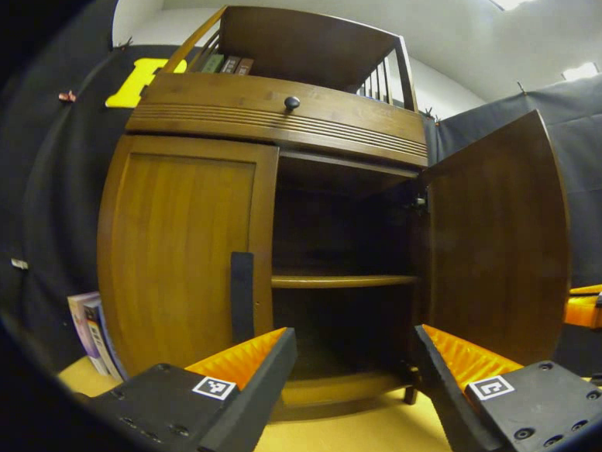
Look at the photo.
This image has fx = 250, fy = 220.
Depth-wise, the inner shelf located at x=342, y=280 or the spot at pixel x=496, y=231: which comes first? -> The spot at pixel x=496, y=231, it seems.
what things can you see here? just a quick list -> wooden cabinet, books, gripper fingers, dark cloth, yellow object, ceiling lights
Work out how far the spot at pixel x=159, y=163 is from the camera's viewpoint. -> About 33.4 centimeters.
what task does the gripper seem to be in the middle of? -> opening or closing a cabinet door
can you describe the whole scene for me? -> a brown wooden cabinet stands on a yellowish surface, with its right door open and its left door shut. two gripper fingers with orange pads and black-and-white markers reach in from the bottom. dark cloth hangs behind it, and a few books stand off to the left.
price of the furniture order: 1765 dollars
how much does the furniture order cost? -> the furniture order costs 1765 dollars.
